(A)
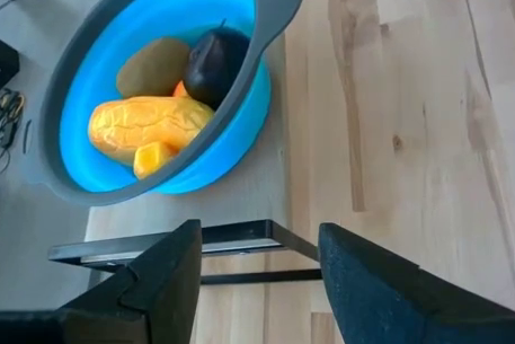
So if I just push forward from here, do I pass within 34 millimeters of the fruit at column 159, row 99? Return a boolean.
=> False
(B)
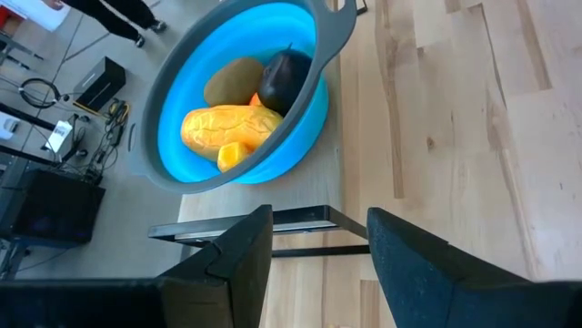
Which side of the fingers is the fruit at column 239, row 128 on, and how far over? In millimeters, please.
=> 56 millimeters to the left.
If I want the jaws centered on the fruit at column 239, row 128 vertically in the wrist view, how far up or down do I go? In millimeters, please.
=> 2 millimeters up.
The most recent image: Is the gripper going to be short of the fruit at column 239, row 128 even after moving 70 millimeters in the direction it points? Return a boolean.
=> True
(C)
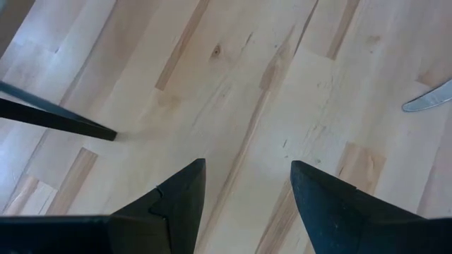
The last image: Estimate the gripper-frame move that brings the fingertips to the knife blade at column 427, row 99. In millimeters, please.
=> 203 millimeters to the right; 2 millimeters up; 142 millimeters forward.
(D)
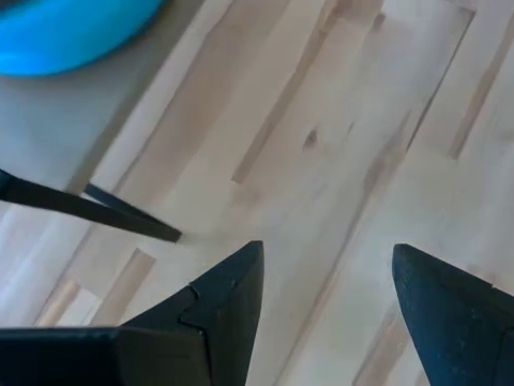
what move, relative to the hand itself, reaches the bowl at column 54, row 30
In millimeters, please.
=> 112 millimeters to the left; 71 millimeters up; 61 millimeters forward.
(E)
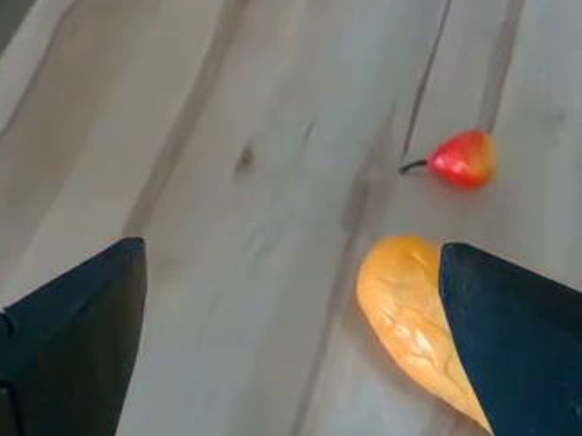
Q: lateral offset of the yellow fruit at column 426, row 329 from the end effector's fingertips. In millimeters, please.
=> 67 millimeters to the right.
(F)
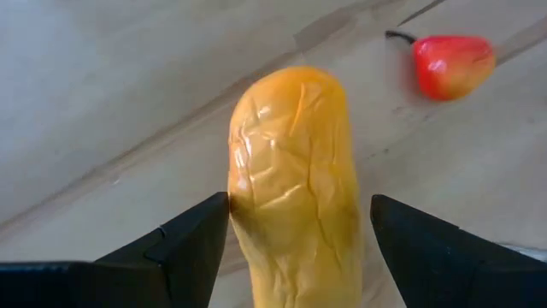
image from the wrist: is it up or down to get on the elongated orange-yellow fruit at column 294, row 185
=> Up.
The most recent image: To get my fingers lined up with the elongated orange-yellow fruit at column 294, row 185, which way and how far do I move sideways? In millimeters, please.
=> 4 millimeters to the left.
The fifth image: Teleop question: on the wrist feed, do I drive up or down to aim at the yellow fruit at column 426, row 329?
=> Down.
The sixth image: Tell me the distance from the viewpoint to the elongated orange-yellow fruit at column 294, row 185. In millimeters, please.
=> Approximately 97 millimeters.
